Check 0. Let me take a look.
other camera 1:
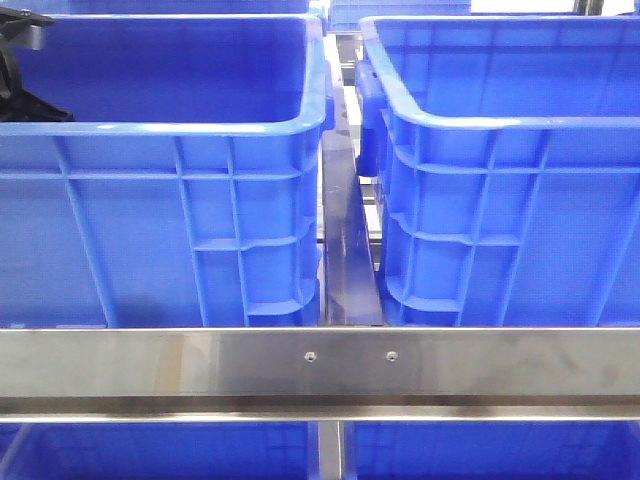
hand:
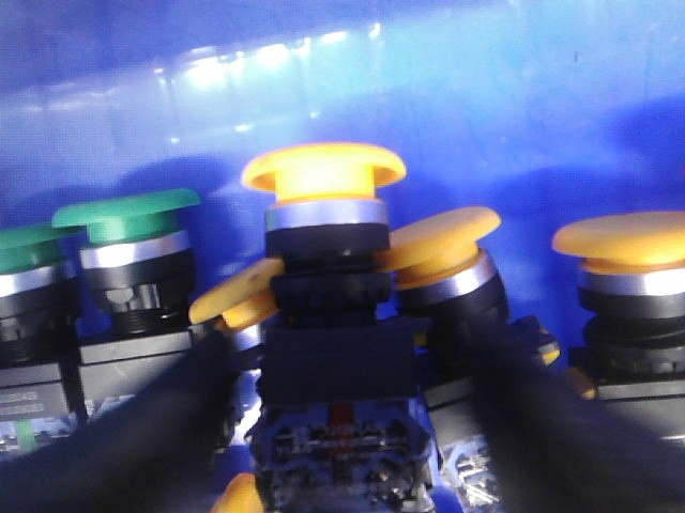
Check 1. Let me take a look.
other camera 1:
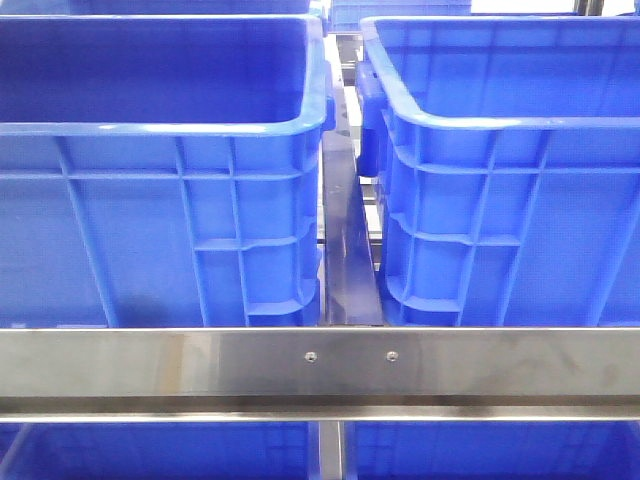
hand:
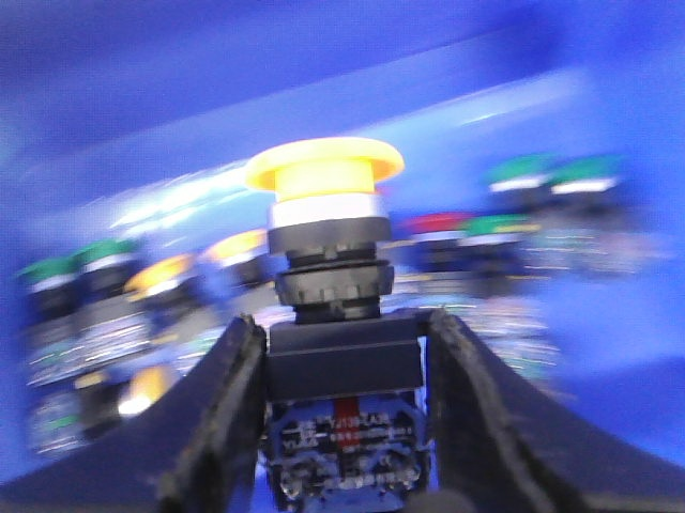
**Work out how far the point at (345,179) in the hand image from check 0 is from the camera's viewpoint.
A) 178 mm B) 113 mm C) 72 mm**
B

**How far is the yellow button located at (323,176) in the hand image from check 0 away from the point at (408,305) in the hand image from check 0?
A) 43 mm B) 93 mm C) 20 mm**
A

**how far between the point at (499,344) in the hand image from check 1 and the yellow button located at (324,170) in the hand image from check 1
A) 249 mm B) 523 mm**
A

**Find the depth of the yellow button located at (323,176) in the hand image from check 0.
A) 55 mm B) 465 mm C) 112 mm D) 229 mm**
C

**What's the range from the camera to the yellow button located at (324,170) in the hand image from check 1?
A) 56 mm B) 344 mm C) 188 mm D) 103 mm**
D

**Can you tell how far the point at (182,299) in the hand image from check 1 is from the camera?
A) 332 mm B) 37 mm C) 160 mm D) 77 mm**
A

